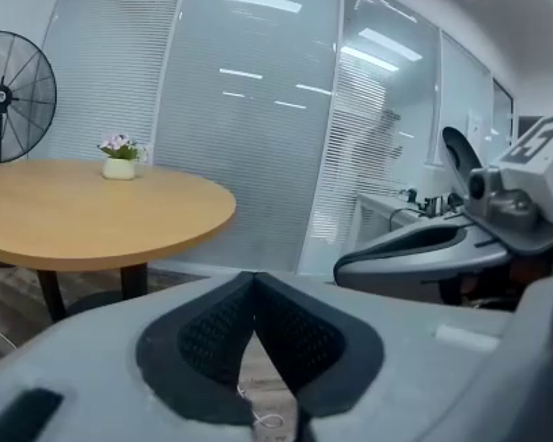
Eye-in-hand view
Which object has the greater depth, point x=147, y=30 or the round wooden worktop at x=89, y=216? Point x=147, y=30
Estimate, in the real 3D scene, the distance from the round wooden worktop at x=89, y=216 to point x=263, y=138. Approximately 104.0 centimeters
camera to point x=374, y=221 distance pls Approximately 150.4 centimeters
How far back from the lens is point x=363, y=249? Approximately 14.4 centimeters
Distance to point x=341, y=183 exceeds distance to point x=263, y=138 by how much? Approximately 23.6 centimeters
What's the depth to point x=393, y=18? Approximately 103.0 centimeters
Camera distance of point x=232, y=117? Approximately 108.8 centimeters
